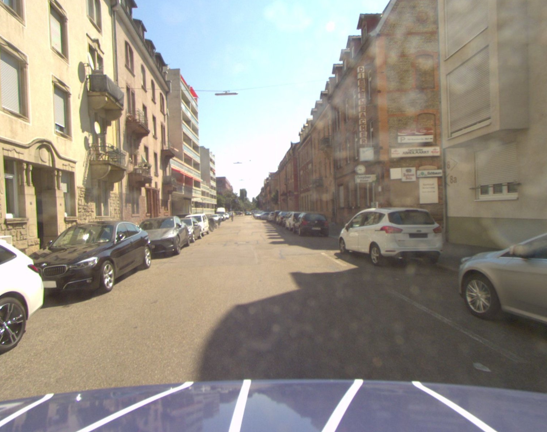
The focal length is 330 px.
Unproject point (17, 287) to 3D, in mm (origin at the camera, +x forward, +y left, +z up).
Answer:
(4105, 3408, -947)

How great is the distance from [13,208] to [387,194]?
18.6 m

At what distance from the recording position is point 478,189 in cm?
1192

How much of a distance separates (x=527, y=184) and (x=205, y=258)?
9.98m

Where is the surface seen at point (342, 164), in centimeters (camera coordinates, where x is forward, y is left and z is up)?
(2995, -598, 459)

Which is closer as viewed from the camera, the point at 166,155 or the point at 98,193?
the point at 98,193

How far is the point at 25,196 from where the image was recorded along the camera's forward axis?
430 inches

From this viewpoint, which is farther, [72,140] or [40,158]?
[72,140]

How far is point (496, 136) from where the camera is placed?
983 centimetres

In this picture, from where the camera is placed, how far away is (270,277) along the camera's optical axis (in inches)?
321

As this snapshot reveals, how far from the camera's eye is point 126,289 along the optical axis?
7394 mm

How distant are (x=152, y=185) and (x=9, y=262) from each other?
24.1m

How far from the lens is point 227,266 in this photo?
32.6 ft

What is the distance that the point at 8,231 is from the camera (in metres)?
10.0

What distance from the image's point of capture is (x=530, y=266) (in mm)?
3986

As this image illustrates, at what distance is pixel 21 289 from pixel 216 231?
82.6ft

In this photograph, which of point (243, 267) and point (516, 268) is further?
point (243, 267)

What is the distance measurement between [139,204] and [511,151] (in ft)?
72.0

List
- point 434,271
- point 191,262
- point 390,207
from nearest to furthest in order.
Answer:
point 434,271
point 191,262
point 390,207

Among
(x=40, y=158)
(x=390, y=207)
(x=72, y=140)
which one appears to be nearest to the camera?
(x=40, y=158)

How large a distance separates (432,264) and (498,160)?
4.55 metres

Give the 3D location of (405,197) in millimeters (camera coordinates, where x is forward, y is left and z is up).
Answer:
(20484, -7782, 1107)

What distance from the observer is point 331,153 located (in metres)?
32.2
